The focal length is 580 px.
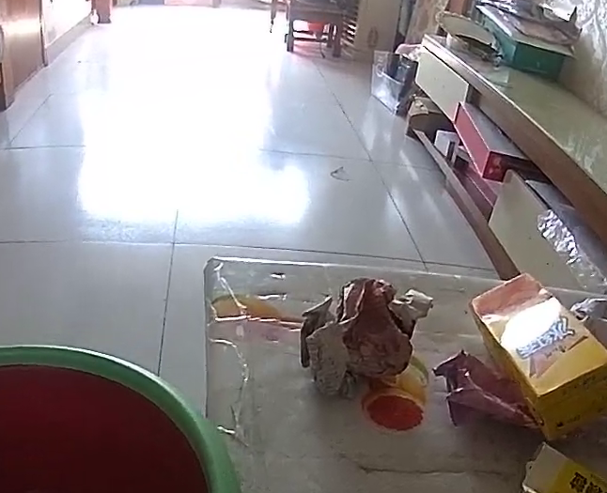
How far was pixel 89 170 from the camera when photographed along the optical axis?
1589 millimetres

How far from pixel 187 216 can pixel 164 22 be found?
282.7 cm

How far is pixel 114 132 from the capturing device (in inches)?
73.31

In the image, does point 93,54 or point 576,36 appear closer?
point 576,36

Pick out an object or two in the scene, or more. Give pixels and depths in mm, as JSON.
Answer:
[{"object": "bin", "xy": [7, 385], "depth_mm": 306}]

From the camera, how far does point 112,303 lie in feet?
3.558

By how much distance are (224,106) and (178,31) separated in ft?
5.098

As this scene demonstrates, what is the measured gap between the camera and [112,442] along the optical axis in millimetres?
319

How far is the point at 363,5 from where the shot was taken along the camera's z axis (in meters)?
3.058

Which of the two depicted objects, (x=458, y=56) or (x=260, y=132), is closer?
(x=458, y=56)

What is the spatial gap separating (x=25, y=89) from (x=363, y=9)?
182.5 centimetres

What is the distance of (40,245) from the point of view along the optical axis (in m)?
1.232

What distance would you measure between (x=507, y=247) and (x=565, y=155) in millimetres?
302

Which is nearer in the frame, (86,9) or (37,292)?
(37,292)

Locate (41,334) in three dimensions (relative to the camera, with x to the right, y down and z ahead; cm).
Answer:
(-48.0, 14.8, 98.1)

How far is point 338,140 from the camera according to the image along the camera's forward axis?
202.3 centimetres

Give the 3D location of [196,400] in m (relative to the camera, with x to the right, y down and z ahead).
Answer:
(-0.172, 0.248, 0.901)

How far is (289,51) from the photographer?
3.164m
